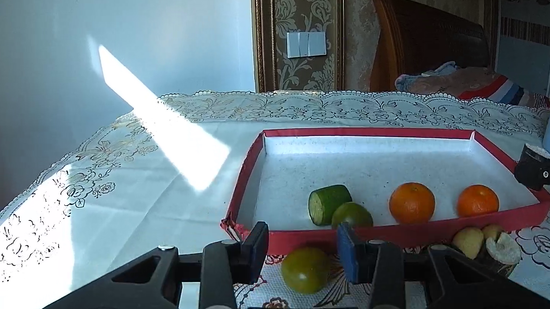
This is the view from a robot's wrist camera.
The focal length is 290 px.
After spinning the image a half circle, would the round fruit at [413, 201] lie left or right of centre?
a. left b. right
a.

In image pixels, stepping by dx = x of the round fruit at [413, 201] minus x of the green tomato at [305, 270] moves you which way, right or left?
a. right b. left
a.

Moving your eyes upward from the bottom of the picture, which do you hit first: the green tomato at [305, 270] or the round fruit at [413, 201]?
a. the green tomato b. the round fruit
a.

